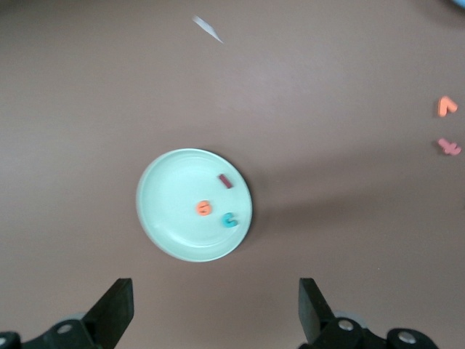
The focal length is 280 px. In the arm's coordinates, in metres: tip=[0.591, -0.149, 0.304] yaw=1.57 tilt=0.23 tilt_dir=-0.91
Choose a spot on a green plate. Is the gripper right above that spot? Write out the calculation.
Green plate: pixel (182, 179)
Where the gripper would land: (263, 171)
Error right in the picture ~ -0.139 m
Error up in the picture ~ -0.014 m
Picture right, in the arm's axes = (cos(yaw), sin(yaw)) = (cos(1.57), sin(1.57)) = (0.001, 1.000)
Picture up, in the arm's axes = (-sin(yaw), cos(yaw)) = (-1.000, 0.001)
Move = error right * picture right + error up * picture up = -0.139 * (0.001, 1.000) + (-0.014) * (-1.000, 0.001) = (0.014, -0.139) m
New position = tip + move = (0.591, -0.149) + (0.014, -0.139) = (0.605, -0.288) m
Length of the move = sqrt(0.014**2 + (-0.139)**2) = 0.140 m
Lined up (within 0.02 m)? 0.140 >= 0.02, so no
